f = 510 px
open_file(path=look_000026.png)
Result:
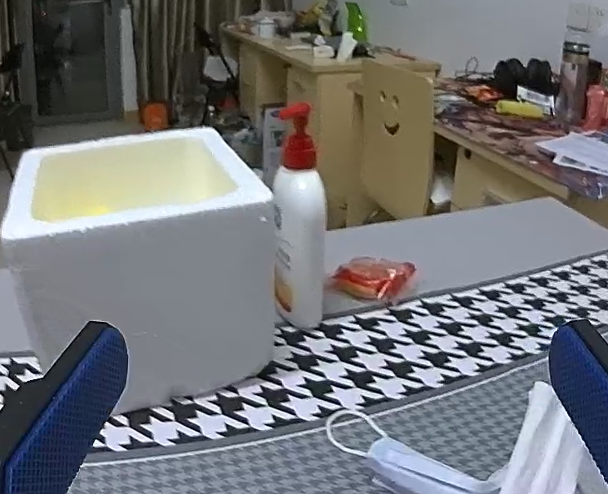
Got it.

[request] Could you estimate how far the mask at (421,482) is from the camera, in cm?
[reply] 27.3 cm
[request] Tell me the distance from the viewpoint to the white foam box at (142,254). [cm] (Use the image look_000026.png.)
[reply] 30.5 cm
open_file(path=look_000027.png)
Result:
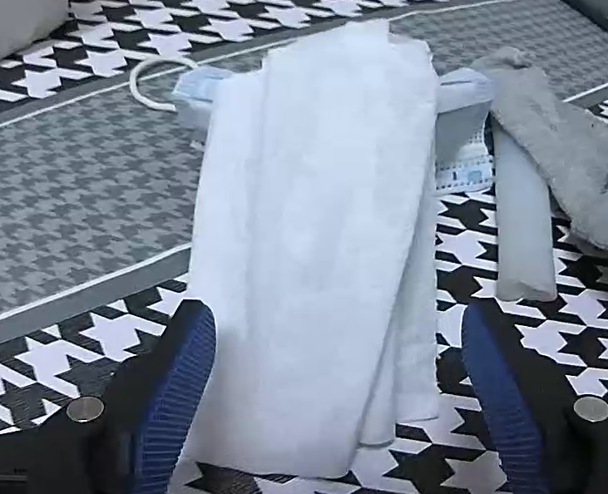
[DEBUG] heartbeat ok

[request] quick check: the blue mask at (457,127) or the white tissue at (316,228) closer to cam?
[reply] The white tissue
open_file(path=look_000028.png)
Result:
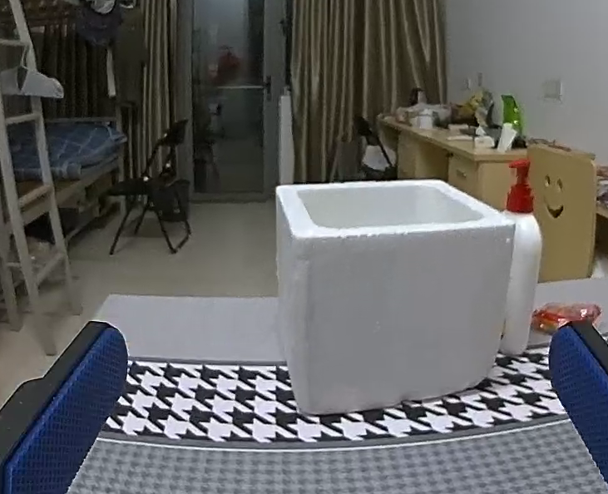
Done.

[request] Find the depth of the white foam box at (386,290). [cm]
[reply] 37.9 cm
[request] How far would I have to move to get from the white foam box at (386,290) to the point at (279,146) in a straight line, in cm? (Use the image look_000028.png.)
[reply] 373.4 cm
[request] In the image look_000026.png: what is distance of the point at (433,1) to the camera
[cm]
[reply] 193.9 cm
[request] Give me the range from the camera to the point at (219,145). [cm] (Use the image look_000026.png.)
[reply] 41.6 cm
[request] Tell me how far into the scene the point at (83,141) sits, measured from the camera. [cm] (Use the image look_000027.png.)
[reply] 20.2 cm
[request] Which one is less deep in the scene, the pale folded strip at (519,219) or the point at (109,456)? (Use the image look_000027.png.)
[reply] The point at (109,456)
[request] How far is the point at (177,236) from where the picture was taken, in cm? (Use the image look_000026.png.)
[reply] 31.0 cm
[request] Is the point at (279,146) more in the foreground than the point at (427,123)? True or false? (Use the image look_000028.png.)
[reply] False
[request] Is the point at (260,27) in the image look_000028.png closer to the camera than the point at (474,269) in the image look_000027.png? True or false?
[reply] False
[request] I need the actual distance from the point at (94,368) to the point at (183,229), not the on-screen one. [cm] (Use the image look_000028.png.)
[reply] 344.2 cm
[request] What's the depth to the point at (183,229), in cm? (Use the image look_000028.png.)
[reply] 345.0 cm
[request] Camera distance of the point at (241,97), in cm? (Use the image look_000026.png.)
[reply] 301.1 cm
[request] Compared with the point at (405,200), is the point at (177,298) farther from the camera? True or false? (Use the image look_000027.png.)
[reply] True
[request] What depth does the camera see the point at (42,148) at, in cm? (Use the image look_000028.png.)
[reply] 191.5 cm
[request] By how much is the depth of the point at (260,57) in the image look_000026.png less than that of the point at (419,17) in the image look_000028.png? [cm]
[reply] 103.2 cm
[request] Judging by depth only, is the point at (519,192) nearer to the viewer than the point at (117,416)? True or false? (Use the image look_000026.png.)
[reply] False
